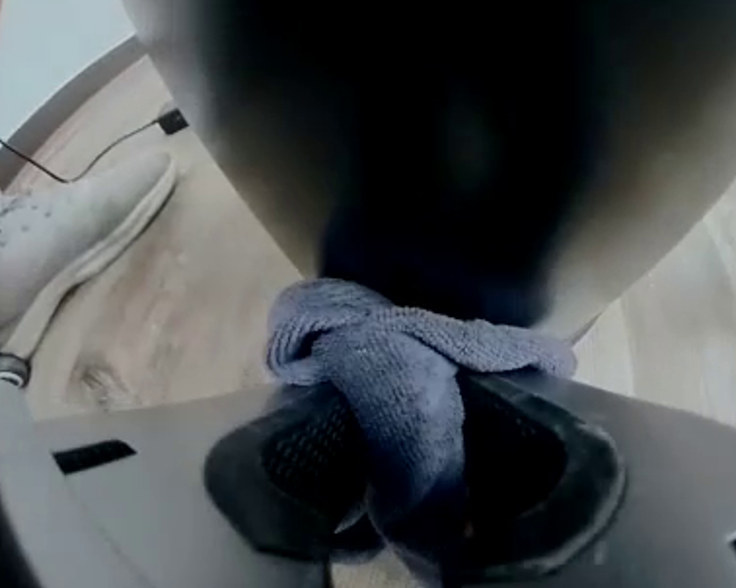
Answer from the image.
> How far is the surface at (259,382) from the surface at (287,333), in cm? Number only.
10.8
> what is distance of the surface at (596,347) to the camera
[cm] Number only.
13.8
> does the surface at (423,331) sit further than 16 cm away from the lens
No.
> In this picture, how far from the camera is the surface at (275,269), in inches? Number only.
8.3
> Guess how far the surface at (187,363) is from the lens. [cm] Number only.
19.3
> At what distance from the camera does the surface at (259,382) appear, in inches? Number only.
7.0
